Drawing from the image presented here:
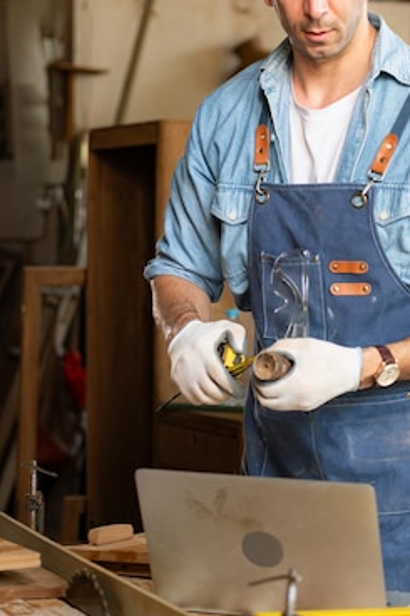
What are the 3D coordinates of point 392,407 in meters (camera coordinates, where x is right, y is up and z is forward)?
(0.29, -0.15, 2.54)

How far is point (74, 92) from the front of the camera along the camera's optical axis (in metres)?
8.54

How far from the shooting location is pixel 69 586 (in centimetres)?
246

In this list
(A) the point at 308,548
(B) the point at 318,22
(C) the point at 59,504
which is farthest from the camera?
(C) the point at 59,504

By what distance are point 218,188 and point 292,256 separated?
201mm

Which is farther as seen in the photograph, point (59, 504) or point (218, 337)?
point (59, 504)

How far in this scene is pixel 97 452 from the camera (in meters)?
5.50

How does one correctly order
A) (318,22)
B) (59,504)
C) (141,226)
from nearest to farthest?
(318,22) < (141,226) < (59,504)

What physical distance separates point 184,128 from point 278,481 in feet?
9.71

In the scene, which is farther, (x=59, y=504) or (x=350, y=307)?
(x=59, y=504)

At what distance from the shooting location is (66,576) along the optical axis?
255 centimetres

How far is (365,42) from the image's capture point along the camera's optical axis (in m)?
2.65

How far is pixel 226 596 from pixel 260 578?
77 millimetres

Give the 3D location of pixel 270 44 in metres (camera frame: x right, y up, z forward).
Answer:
(0.35, 1.43, 8.85)

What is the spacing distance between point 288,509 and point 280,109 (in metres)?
0.84

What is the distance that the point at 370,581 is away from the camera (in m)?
2.12

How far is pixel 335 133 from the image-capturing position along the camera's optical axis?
2.66 metres

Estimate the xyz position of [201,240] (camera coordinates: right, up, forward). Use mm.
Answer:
(-6, 116, 2811)

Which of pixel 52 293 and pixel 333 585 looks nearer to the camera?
pixel 333 585

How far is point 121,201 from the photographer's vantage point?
548 centimetres

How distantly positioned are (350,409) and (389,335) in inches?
5.2

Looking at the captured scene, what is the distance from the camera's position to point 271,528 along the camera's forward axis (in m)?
2.13

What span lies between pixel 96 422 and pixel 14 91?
4.06 metres
